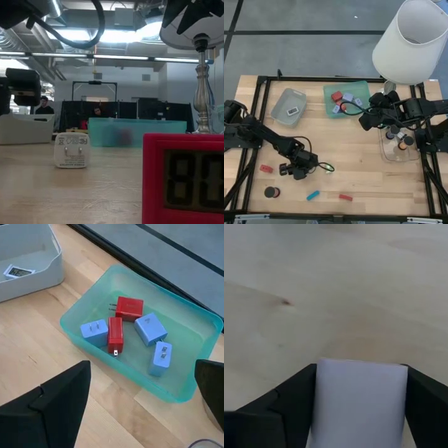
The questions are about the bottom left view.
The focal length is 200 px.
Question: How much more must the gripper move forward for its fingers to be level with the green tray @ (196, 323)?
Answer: Approx. 31.3cm

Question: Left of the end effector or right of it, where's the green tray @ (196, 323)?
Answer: Right

